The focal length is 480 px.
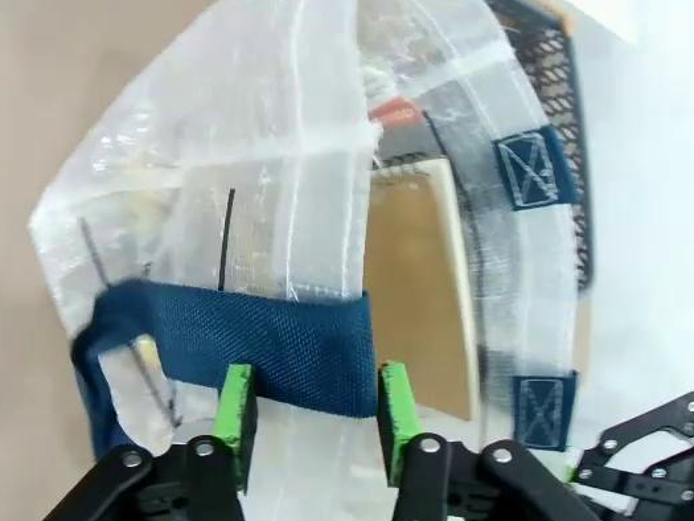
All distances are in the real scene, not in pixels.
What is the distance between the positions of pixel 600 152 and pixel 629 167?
10.6cm

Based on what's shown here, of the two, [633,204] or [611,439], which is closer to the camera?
[611,439]

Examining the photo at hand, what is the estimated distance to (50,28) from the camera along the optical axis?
0.270m

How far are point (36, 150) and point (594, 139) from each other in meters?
1.459

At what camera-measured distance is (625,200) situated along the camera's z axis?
126.6 centimetres

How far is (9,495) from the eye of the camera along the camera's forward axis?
9.93 inches

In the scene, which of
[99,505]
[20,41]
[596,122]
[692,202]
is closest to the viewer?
[99,505]

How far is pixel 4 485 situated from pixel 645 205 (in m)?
1.514

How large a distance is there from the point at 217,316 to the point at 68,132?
233 mm

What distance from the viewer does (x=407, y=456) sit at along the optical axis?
0.100 m

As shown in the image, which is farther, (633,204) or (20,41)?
(633,204)

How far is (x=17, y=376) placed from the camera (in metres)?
0.265

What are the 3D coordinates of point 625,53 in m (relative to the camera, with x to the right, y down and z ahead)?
(0.844, -0.613, 1.181)

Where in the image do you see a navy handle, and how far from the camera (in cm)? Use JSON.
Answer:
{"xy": [265, 344], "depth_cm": 14.0}

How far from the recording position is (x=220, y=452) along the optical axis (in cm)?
9.8

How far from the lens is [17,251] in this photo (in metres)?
0.267

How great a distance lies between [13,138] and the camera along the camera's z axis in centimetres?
26.2

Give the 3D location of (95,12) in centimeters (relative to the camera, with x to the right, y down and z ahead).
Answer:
(-18.5, -18.4, 28.9)
